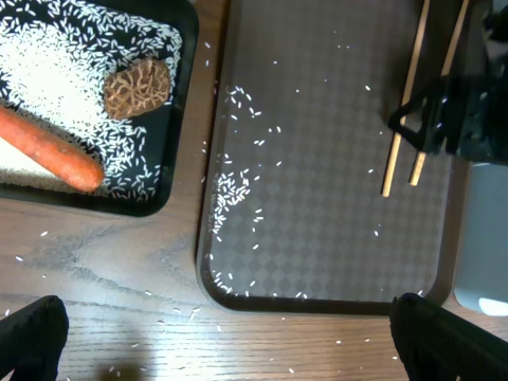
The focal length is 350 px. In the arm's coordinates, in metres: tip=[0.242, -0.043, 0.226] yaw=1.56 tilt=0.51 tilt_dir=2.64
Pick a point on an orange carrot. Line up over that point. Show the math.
Orange carrot: at (66, 162)
Spot straight below the gripper: (164, 222)
Error right in the picture ≈ -0.081 m
Error up in the picture ≈ 0.053 m
Picture right, in the arm's axes = (cos(yaw), sin(yaw)) = (cos(1.56), sin(1.56)) = (0.011, 1.000)
Picture up, in the arm's axes = (-sin(yaw), cos(yaw)) = (-1.000, 0.011)
Move = error right × picture right + error up × picture up = -0.081 × (0.011, 1.000) + 0.053 × (-1.000, 0.011) = (-0.054, -0.080) m
New position = tip + move = (0.242, -0.043) + (-0.054, -0.080) = (0.188, -0.123) m
Length of the move = √((-0.054)² + (-0.080)²) = 0.097 m
Lined up to begin with (within 0.02 m)? 0.097 ≥ 0.02, so no
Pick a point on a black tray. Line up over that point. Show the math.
Black tray: at (323, 269)
Spot straight below the gripper: (164, 222)
Error right in the picture ≈ 0.166 m
Error up in the picture ≈ -0.051 m
Picture right, in the arm's axes = (cos(yaw), sin(yaw)) = (cos(1.56), sin(1.56)) = (0.011, 1.000)
Picture up, in the arm's axes = (-sin(yaw), cos(yaw)) = (-1.000, 0.011)
Move = error right × picture right + error up × picture up = 0.166 × (0.011, 1.000) + (-0.051) × (-1.000, 0.011) = (0.053, 0.165) m
New position = tip + move = (0.242, -0.043) + (0.053, 0.165) = (0.295, 0.122) m
Length of the move = √(0.053² + 0.165²) = 0.173 m
Lined up to begin with (within 0.02 m)? 0.173 ≥ 0.02, so no
